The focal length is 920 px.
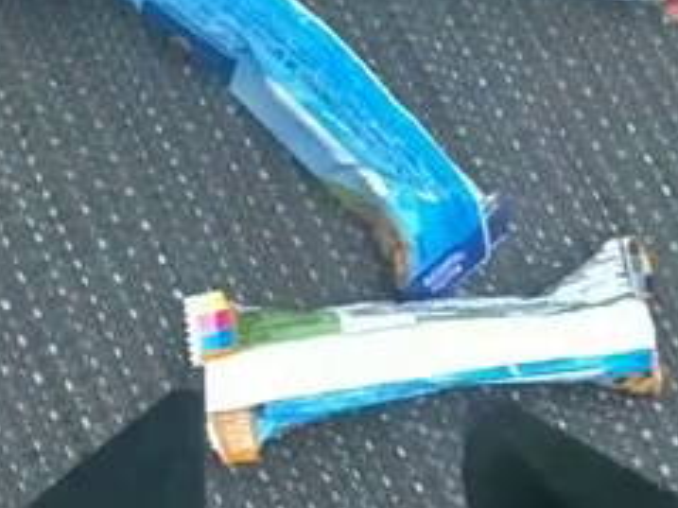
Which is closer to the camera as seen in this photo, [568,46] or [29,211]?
[29,211]

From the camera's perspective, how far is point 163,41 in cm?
26.1

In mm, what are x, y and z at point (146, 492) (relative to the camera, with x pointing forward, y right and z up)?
(77, -17, -20)

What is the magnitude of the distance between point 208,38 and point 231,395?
95mm

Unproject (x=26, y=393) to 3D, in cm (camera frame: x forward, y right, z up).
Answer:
(22.9, -8.1, -3.6)

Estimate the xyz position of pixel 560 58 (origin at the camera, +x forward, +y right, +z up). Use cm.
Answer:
(29.0, 6.6, 5.9)

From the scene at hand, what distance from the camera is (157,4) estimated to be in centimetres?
24.7

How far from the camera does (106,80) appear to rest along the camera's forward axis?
25.6cm

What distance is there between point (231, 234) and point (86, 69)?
62mm

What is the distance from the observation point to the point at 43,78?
25.2 cm

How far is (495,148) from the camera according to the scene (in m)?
0.278

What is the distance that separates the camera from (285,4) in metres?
0.250

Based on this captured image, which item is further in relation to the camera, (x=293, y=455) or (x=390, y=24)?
(x=390, y=24)

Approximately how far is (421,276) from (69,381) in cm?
9.7

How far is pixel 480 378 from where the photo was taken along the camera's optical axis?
240mm

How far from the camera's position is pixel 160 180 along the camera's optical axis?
0.828ft

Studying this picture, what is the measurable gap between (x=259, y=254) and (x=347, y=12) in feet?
0.261

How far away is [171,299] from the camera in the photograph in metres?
0.244

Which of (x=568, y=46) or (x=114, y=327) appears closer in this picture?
(x=114, y=327)

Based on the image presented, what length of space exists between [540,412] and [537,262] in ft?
0.142

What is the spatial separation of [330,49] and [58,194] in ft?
0.271
